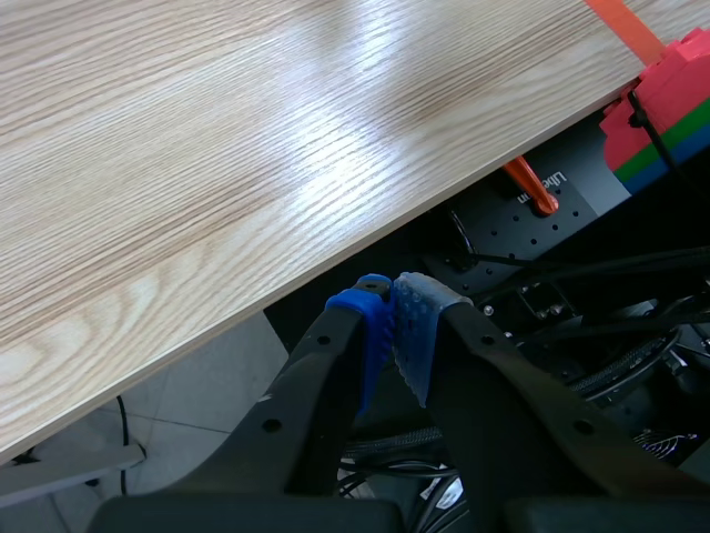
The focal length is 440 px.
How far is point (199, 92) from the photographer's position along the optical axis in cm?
21.5

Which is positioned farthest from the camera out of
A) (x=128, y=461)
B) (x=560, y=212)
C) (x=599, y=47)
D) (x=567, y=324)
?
(x=128, y=461)

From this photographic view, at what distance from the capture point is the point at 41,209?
0.629 feet

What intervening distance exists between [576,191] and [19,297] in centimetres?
48.5

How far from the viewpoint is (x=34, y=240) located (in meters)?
0.188

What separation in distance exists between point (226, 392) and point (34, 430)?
73.7 centimetres

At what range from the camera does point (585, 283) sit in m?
0.341

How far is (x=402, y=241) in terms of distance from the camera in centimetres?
45.1

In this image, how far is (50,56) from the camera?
21.4 centimetres

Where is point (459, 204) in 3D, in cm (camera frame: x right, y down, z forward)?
(10.6, -7.4, 45.7)

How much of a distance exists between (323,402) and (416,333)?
0.045m

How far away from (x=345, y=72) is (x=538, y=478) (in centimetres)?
21.2

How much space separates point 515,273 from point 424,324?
343 millimetres

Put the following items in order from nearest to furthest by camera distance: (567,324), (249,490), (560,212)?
1. (249,490)
2. (567,324)
3. (560,212)

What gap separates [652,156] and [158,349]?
0.920 feet

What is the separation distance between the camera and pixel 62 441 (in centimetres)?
81.9

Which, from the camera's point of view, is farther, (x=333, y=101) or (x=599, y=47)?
(x=599, y=47)

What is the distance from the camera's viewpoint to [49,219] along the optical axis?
0.626ft

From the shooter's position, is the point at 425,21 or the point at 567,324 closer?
the point at 425,21

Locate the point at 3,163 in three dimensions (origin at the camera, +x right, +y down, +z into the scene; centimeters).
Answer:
(-16.2, -5.1, 19.6)

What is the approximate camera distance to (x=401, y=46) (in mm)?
233

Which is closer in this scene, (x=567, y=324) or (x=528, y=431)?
(x=528, y=431)

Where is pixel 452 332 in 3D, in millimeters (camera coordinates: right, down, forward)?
(20, 12, 94)
